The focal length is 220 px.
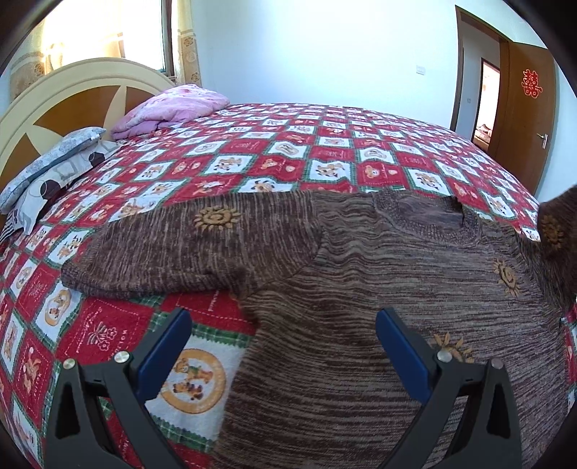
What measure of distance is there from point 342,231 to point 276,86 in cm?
208.5

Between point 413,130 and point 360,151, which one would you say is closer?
point 360,151

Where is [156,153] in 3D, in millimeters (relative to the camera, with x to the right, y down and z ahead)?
(-351, -255, 503)

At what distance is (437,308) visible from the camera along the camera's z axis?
149 mm

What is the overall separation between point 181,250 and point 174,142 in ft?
1.746

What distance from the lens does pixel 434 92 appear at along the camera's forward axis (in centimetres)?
138.0

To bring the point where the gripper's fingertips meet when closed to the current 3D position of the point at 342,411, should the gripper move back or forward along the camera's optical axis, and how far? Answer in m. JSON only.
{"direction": "back", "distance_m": 0.024}

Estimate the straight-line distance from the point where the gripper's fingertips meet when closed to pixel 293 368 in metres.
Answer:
0.047

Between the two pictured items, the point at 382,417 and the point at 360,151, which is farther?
the point at 360,151

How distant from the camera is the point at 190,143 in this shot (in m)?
0.535

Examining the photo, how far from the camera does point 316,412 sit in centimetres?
10.8

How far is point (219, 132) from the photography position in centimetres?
60.3

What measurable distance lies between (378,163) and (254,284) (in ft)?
1.157

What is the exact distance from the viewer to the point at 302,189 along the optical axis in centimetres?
32.2

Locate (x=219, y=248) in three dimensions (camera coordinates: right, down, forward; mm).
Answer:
(-63, 3, 216)

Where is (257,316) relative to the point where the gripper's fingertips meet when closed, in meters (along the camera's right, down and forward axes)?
(-0.018, 0.017, 0.025)

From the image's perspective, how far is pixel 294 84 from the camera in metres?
1.655

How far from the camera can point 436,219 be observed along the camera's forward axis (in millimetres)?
235

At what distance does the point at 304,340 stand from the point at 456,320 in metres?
0.134

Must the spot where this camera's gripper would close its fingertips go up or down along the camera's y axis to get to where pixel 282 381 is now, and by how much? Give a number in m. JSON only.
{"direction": "down", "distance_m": 0.053}

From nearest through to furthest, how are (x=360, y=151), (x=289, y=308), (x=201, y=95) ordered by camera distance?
(x=289, y=308), (x=360, y=151), (x=201, y=95)

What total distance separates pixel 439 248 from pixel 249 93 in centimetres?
219.6

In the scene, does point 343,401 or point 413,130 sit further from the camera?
point 413,130

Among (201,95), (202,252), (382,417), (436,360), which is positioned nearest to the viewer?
(436,360)

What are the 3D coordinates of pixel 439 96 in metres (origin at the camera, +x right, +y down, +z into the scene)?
(1.562, -1.487, 1.383)

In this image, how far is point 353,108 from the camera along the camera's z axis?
102.6cm

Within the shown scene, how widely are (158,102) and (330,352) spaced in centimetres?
121.4
